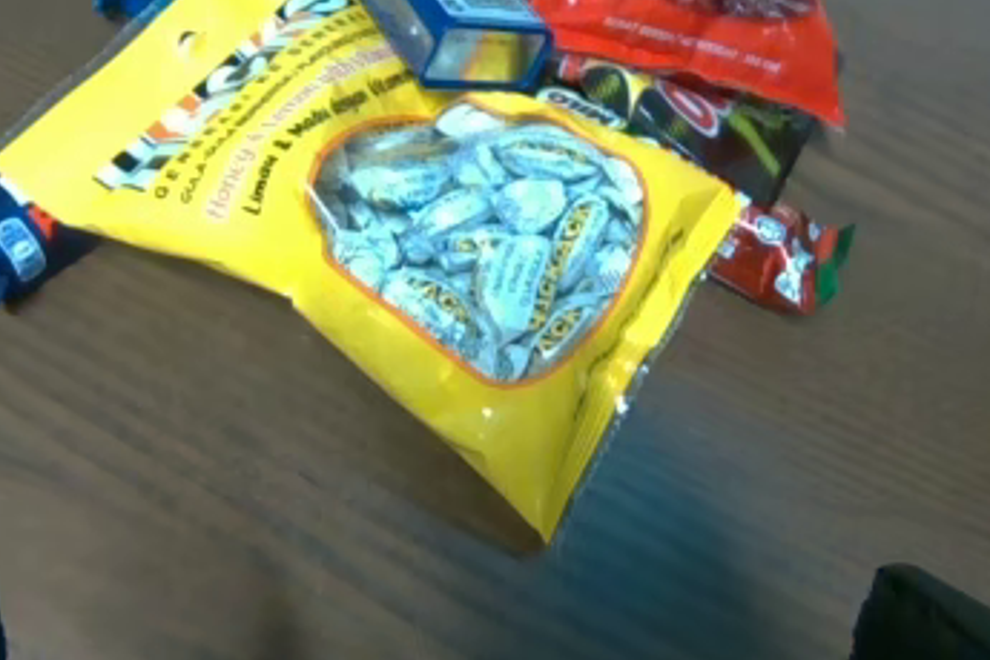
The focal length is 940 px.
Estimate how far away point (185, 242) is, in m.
0.21
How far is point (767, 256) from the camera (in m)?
0.26
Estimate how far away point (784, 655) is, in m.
0.21
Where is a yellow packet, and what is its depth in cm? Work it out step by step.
Location: (480, 236)
Opposite edges: (136, 38), (642, 366)
Size in pixels = sqrt((642 - 136)**2 + (366 - 38)**2) = 603 px
True size ~ 15.4 cm
Depth = focal length * true size / size in pixels = 940 * 15.4 / 603 = 24.0 cm
